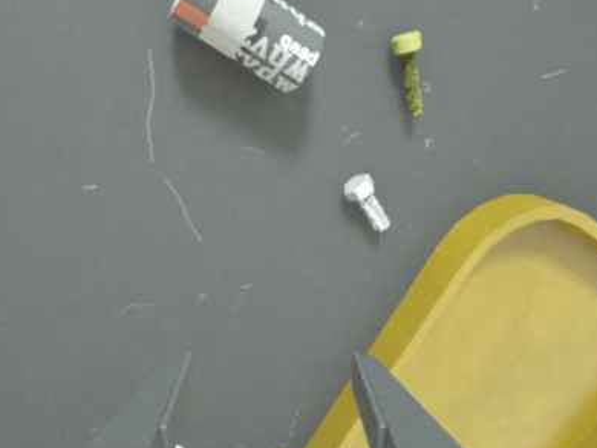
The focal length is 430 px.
The battery at (245, 20) from the bolt at (409, 68), distance?
3.1 inches

The tray at (498, 381) from the point at (45, 97), distance?
12.1 inches

The point at (140, 118) from the point at (78, 120), distance?
0.9 inches

The point at (323, 361) from the point at (42, 75), distance?
7.5 inches

The point at (492, 196) from the point at (319, 116), distance?
4.4 inches

is the camera less than 2.7 inches away from the point at (42, 75)
True or false?
false

Let me know the depth of the tray at (498, 381).
11.6 inches

